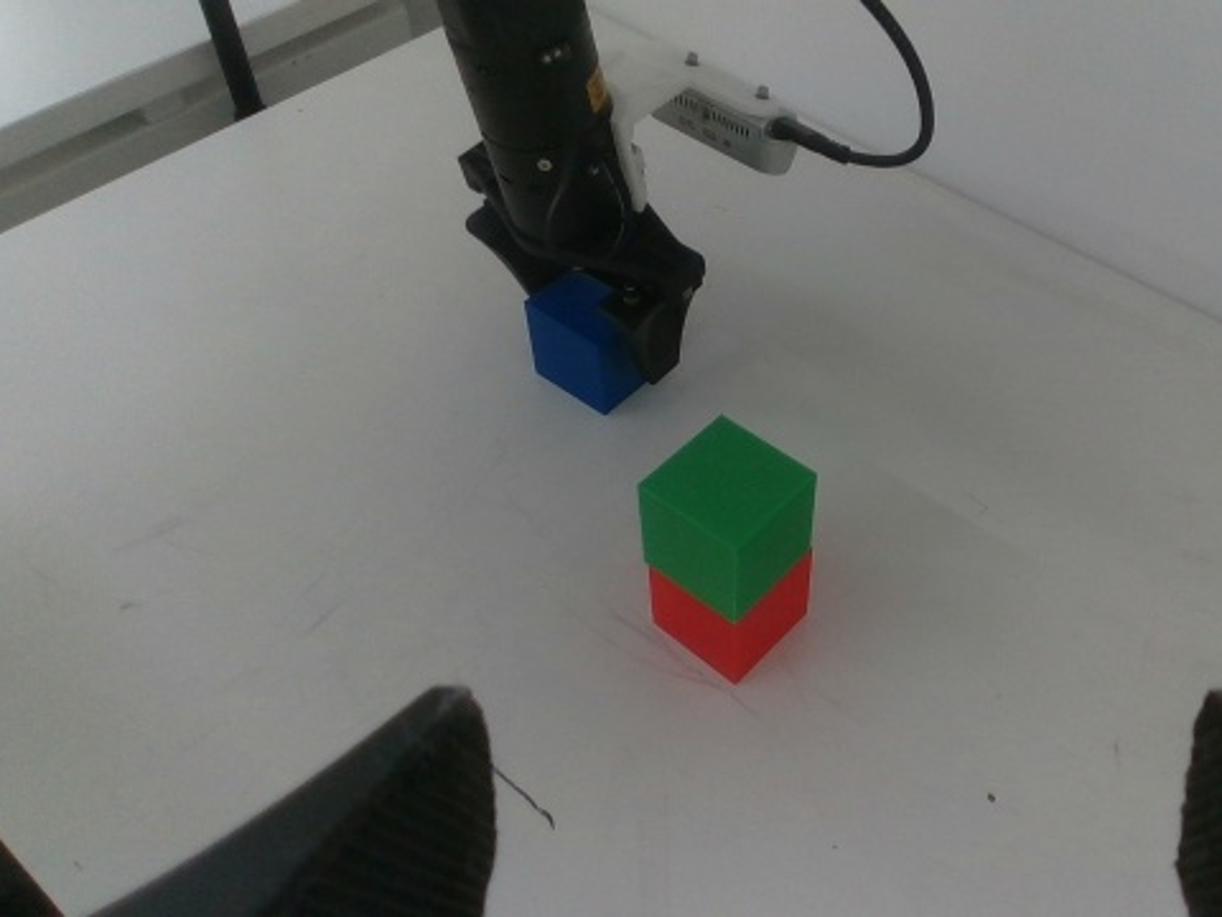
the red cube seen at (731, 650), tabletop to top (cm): 4
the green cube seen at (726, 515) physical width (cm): 7
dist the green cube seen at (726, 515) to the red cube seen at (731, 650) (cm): 8
